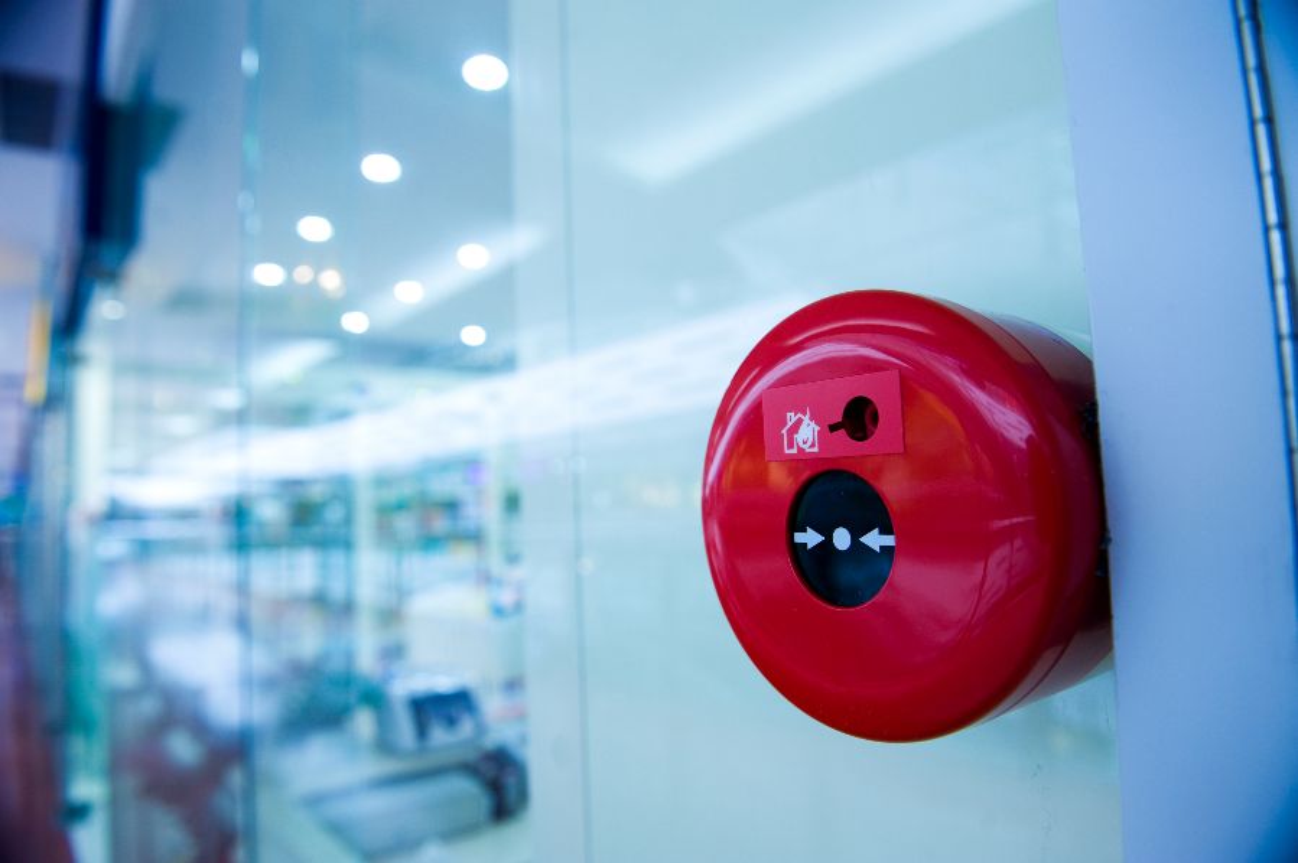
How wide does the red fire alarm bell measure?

about 128 millimetres

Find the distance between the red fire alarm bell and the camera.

about 268 millimetres

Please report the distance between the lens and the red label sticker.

about 284 millimetres

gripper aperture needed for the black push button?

about 42 millimetres

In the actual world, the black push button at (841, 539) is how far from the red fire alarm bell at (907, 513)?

about 26 millimetres

